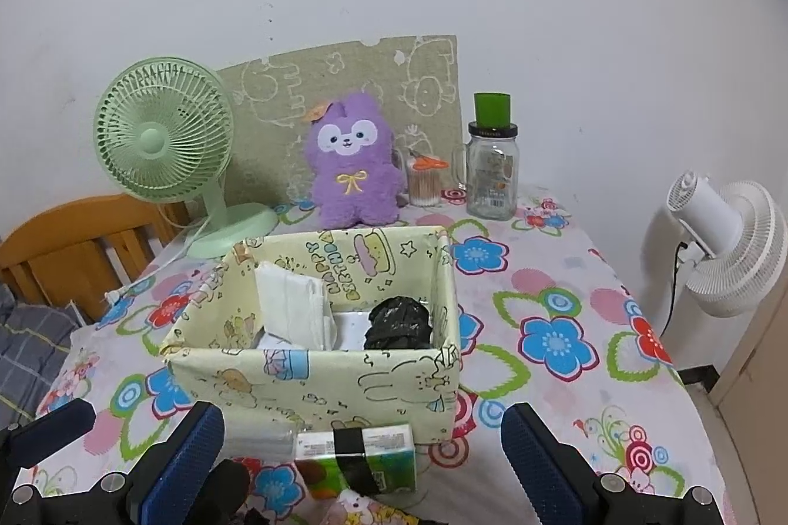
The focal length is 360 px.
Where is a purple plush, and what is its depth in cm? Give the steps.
Position in the image: (356, 162)
Endpoints: (311, 168), (393, 155)
Span in pixels = √((393 - 311)² + (168 - 155)²) = 83 px
Real span ≈ 12.7 cm
Depth = focal length × real span / span in pixels = 360 × 12.7 / 83 = 55.1 cm
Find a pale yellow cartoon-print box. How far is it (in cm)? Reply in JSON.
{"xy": [305, 379], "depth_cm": 20.9}
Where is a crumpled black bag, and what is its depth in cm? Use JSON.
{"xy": [400, 324], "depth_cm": 28.9}
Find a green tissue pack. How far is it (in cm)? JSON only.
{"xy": [364, 458], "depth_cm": 19.9}
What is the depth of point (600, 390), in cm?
25.6
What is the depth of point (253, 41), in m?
0.48
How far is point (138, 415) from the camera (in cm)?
30.3
